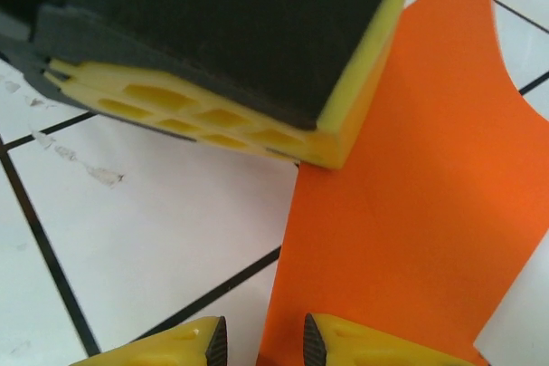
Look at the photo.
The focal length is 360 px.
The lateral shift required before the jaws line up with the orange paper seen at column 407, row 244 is 53 millimetres to the right.
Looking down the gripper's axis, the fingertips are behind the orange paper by 44 millimetres.
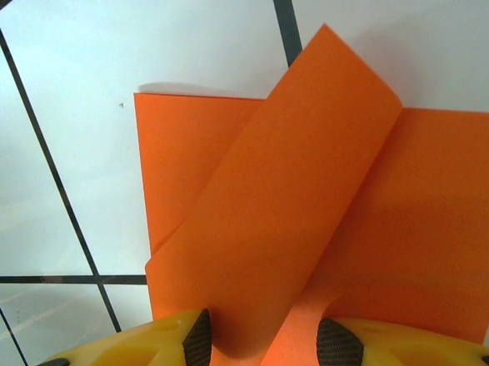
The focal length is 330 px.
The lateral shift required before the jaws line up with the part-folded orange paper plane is 8 millimetres to the right.
